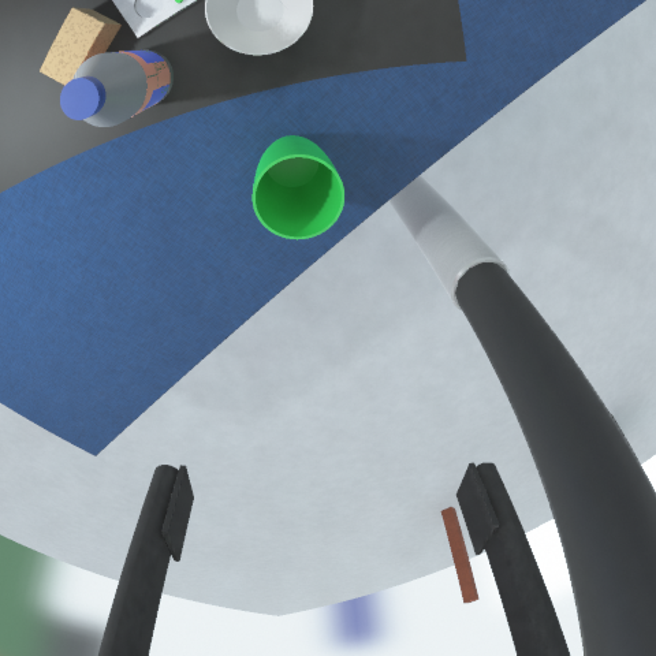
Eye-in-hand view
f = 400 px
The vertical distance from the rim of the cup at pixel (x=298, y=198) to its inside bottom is 11.0 cm.
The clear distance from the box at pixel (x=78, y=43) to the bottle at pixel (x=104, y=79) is 2.3 cm.
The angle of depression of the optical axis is 50°.
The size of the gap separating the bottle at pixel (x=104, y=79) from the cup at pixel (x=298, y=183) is 11.3 cm.
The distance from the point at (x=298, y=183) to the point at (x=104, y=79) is 24.1 cm.
